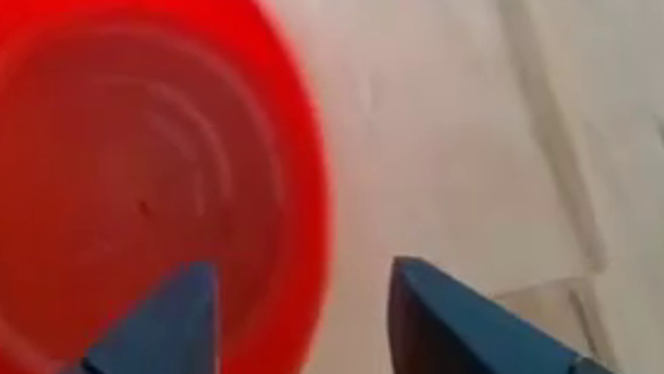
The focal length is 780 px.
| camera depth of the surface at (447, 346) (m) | 0.086 |
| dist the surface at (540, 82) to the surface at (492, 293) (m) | 0.043 |
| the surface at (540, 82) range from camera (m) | 0.160 |
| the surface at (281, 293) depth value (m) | 0.166 |
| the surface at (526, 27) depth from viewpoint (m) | 0.160 |
